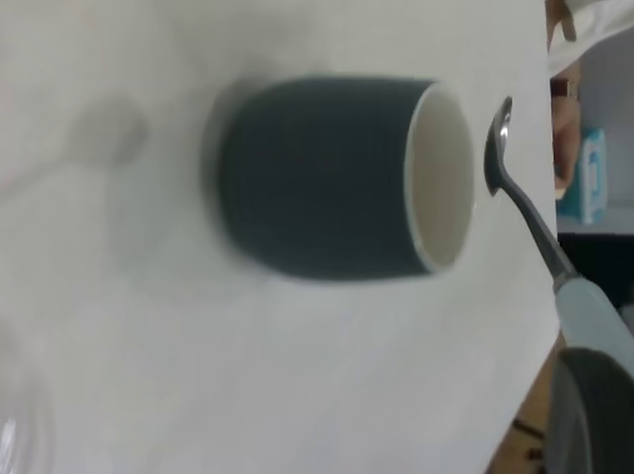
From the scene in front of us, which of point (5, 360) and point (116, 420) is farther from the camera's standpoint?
point (116, 420)

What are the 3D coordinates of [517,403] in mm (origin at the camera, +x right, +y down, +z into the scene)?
(203, 169, 777)

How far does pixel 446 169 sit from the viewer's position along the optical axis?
334mm

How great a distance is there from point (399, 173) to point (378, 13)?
211mm

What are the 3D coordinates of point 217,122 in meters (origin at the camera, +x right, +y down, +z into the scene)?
(-0.042, -0.049, 0.330)

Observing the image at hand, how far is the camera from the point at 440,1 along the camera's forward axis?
1.789ft

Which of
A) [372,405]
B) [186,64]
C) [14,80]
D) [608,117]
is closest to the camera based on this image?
[14,80]

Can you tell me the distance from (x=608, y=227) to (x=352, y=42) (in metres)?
1.391

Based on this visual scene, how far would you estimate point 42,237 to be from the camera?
0.839ft

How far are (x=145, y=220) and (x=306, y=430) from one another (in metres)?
0.167

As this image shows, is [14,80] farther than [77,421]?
No

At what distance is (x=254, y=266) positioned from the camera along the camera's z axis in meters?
0.358

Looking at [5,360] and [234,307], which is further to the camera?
[234,307]

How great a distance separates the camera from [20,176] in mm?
248

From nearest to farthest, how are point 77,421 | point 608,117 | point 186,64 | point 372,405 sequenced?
point 77,421 → point 186,64 → point 372,405 → point 608,117

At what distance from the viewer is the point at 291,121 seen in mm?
306

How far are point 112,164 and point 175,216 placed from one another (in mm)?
38

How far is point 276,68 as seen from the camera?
1.207 feet

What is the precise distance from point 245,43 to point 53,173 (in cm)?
12.3

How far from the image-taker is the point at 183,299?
317 millimetres

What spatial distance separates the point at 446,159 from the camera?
333 millimetres

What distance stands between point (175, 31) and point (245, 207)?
0.246ft

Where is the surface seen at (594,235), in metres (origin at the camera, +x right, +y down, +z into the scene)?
(0.625, -0.004, 1.722)
